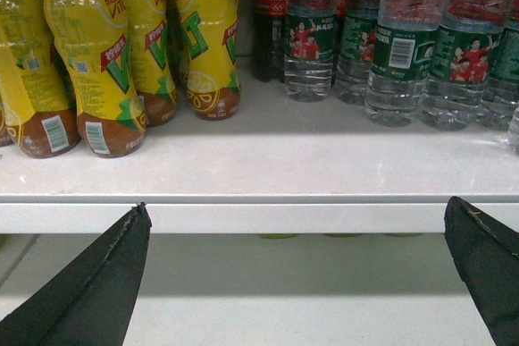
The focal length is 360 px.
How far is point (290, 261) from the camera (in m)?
0.574
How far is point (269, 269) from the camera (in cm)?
56.1
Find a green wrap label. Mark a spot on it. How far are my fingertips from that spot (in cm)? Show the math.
Where the fingertips would meet: pixel (295, 222), depth ≈ 10.0 cm
Green wrap label: pixel (402, 53), depth ≈ 38.4 cm
Ahead = object depth - fingertip depth = 38.4 - 10.0 = 28.4 cm
Right of the fingertips ≈ 13.9 cm
Down from the fingertips ≈ -11.7 cm
Total distance = sqrt(ahead^2 + right^2 + down^2) = sqrt(28.4^2 + 13.9^2 + (-11.7)^2) = 33.7 cm
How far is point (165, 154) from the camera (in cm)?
38.0
